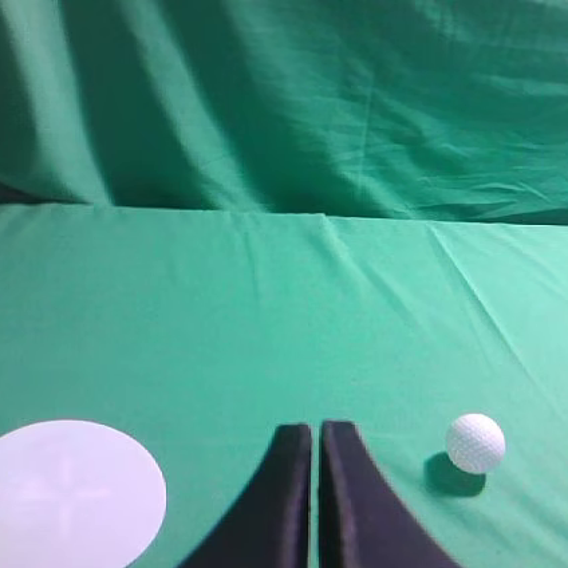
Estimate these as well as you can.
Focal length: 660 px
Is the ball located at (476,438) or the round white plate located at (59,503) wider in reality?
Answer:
The round white plate
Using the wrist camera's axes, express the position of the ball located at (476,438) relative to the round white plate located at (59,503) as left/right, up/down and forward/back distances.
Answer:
10.1 inches right / 1.0 inches up / 2.0 inches forward
